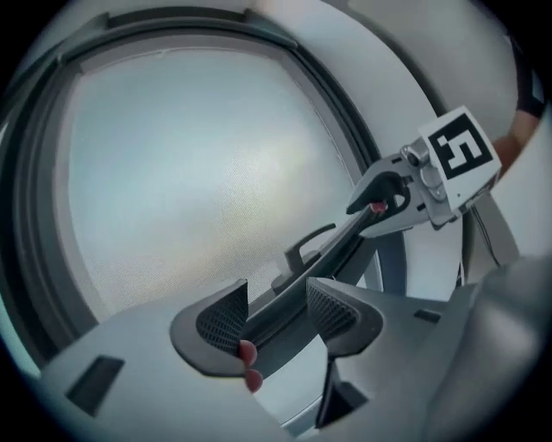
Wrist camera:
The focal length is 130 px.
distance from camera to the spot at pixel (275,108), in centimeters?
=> 31.1
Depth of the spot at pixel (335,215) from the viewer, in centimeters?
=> 36.1
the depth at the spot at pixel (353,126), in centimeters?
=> 35.9
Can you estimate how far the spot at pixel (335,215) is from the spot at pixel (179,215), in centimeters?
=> 37.0
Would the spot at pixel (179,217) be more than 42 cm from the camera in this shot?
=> Nope.
